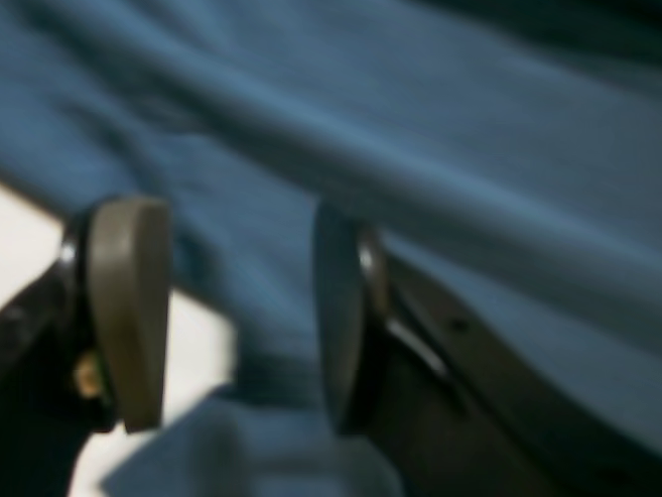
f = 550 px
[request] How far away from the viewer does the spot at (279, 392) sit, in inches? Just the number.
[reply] 6.8
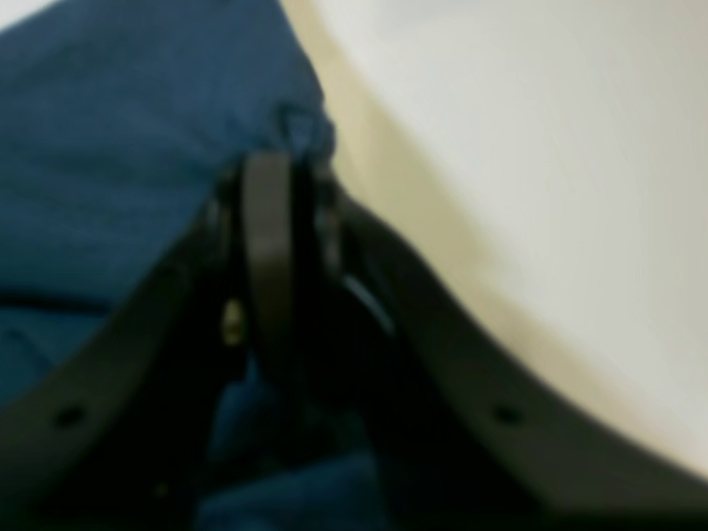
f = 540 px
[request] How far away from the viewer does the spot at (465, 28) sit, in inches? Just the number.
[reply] 6.3
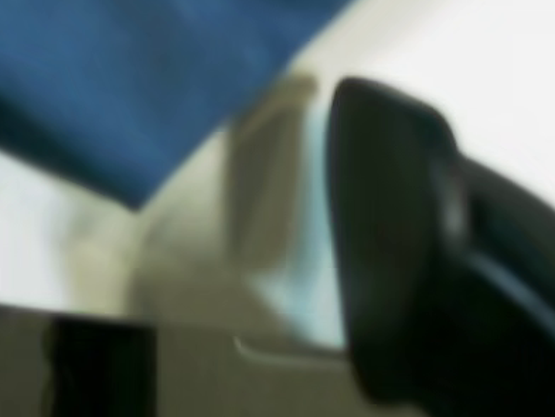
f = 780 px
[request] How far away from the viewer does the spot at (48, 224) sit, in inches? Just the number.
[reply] 5.5
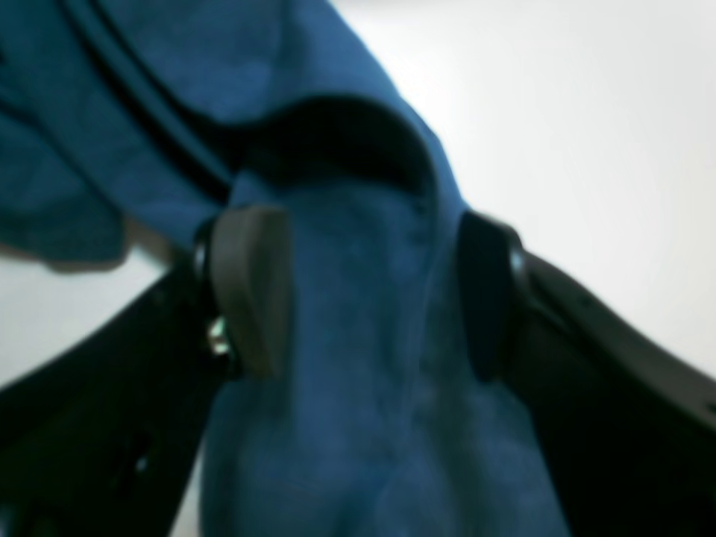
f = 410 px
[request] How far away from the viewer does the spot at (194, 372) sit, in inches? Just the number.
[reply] 3.3
